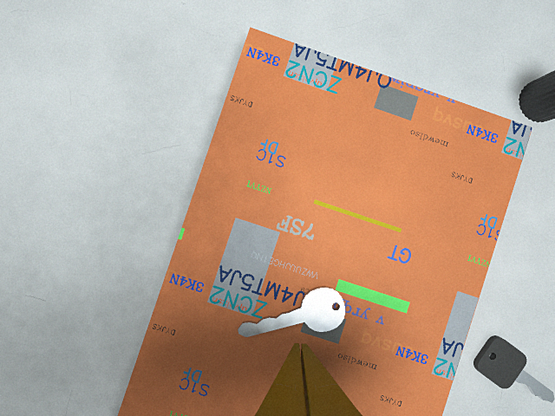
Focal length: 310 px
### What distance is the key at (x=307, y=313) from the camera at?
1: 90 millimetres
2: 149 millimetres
2

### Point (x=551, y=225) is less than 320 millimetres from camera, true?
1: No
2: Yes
2

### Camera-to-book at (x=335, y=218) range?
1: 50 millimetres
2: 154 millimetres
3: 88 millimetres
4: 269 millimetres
2

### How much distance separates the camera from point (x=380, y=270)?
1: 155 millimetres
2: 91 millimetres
1

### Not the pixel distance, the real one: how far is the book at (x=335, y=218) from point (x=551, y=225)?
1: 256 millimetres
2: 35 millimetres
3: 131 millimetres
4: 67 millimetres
3

